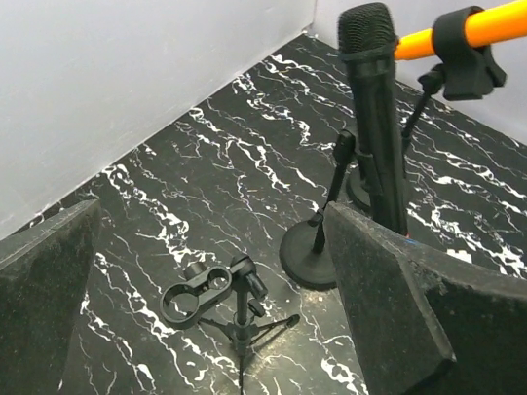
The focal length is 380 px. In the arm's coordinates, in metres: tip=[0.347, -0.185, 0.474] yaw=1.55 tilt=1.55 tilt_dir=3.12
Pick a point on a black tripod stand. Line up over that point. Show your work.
Black tripod stand: pixel (242, 280)
Going straight down, the gripper lands at: (234, 391)
Gap right in the image ≈ 0.012 m
Gap up in the image ≈ 0.031 m
Image right, in the arm's axes = (cos(yaw), sin(yaw)) = (cos(1.55), sin(1.55)) = (0.021, 1.000)
Image up, in the arm's axes = (-sin(yaw), cos(yaw)) = (-1.000, 0.021)
Move = gap right · image right + gap up · image up = 0.012 · (0.021, 1.000) + 0.031 · (-1.000, 0.021) = (-0.031, 0.013) m
New position = tip + move = (0.347, -0.185) + (-0.031, 0.013) = (0.316, -0.172) m
Length of the move = √((-0.031)² + 0.013²) = 0.034 m
Lined up already (within 0.02 m)? 0.034 ≥ 0.02, so no
